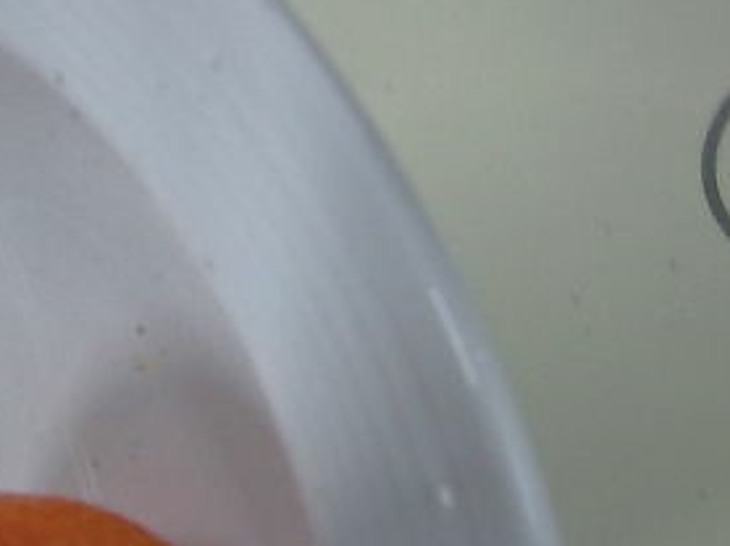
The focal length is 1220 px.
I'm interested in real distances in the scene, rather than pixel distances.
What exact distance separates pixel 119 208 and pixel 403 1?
8.5 centimetres

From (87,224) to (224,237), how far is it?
5.2 centimetres

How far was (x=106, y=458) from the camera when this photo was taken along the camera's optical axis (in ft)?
0.591

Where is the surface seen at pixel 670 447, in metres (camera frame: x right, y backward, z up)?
(0.051, -0.213, -0.029)

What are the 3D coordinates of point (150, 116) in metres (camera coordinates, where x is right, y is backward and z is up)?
(-0.021, -0.121, 0.016)

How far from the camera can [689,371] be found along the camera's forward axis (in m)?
0.209

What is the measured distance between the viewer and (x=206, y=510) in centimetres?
17.1

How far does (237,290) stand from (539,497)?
35mm

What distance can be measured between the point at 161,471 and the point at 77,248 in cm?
3.4

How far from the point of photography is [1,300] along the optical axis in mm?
183

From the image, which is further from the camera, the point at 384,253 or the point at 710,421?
the point at 710,421

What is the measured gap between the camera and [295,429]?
122 millimetres

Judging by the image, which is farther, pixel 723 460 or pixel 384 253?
pixel 723 460

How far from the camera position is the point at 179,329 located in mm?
164

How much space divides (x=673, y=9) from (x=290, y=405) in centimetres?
11.1

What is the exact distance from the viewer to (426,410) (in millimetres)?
111

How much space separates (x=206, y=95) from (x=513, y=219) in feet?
0.370

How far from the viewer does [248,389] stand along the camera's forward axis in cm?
15.9

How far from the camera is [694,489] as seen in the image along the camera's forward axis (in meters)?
0.212

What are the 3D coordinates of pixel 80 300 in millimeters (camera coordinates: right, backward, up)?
(-41, -173, -4)
